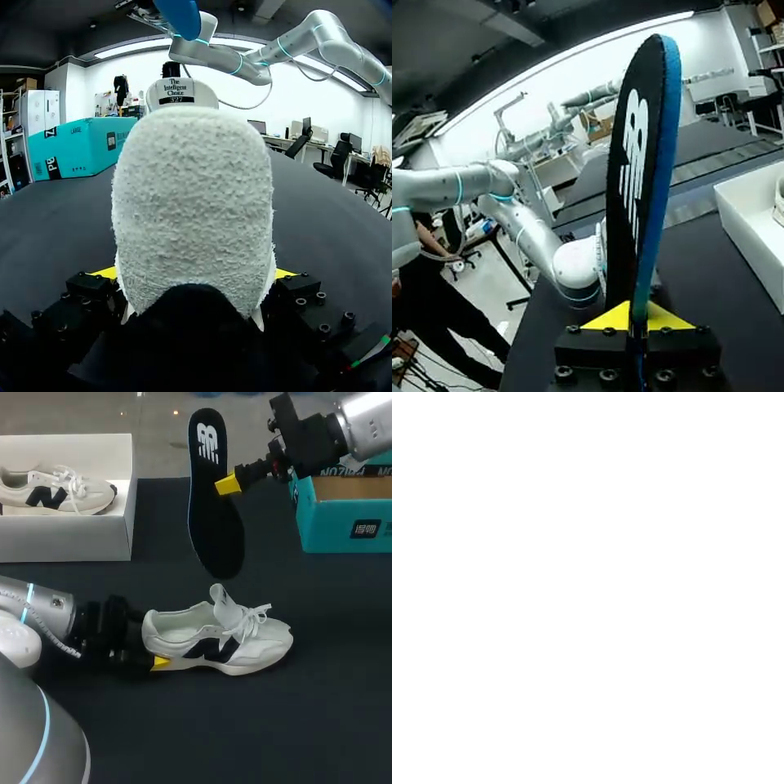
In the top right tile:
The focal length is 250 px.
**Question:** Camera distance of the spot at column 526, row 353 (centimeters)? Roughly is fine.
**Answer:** Somewhere near 57 cm.

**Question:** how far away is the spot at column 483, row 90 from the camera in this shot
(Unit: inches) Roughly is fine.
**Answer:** Depth: 179 in.

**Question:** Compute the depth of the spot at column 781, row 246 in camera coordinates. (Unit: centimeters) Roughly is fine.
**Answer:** It's roughly 47 cm from the lens.

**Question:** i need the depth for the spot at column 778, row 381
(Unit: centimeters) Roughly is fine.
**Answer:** Depth: 23 cm.

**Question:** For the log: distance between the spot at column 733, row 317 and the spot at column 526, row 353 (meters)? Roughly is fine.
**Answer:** About 0.53 m apart.

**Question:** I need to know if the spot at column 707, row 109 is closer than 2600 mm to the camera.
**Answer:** No.

